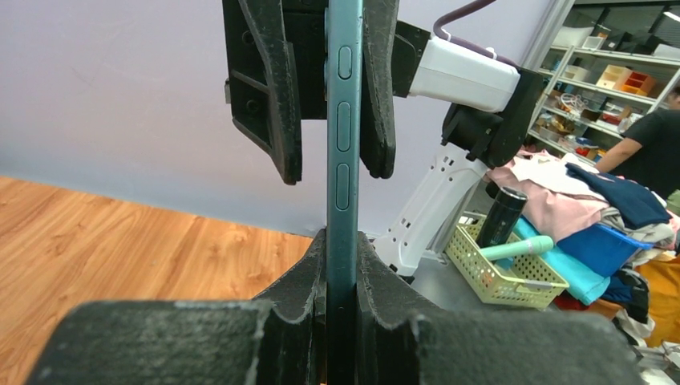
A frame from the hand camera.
The point at [123, 21] is how far from the camera, in centimeters? A rough figure will do.
about 61 centimetres

Could you estimate how far the point at [584, 95] is from the camera, in centimeters? A rough figure will do.
about 442 centimetres

is the point at [509, 87] more distant from the lens than the point at [370, 278]
yes

The point at [466, 51] vs the point at [586, 83], which is nearer the lens?
the point at [466, 51]

Distance of the point at [370, 278] relative to the point at [584, 95], in centimeters? A rough figure will do.
about 546 centimetres

how far the point at [586, 83] from the point at [509, 87]
Report lengths in centimeters. A rough figure will do.
about 500 centimetres

Is the point at [594, 241] out past 37 centimetres from the camera?
yes

